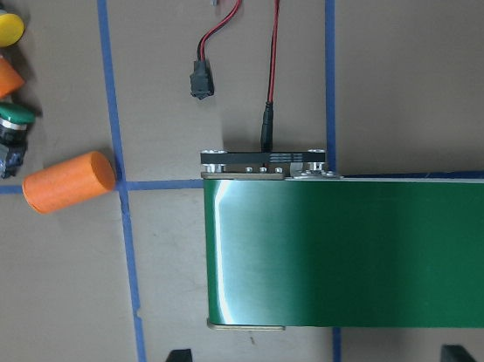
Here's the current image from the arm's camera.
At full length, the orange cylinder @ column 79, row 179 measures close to 92 mm.
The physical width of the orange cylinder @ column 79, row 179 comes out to 45 mm.
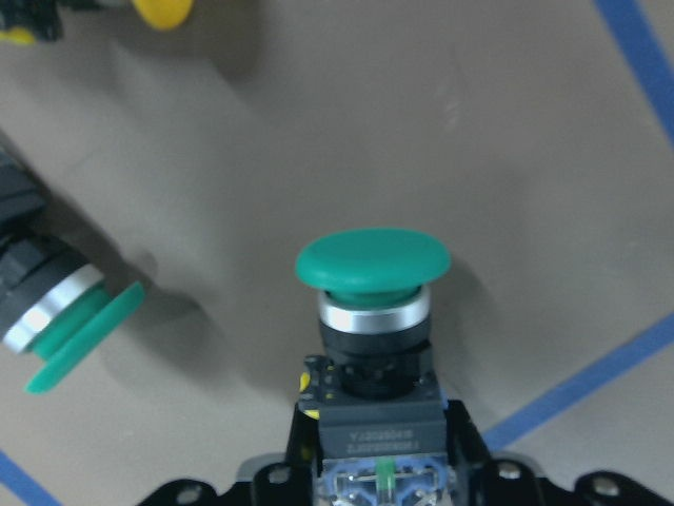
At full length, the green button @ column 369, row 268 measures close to 39 mm.
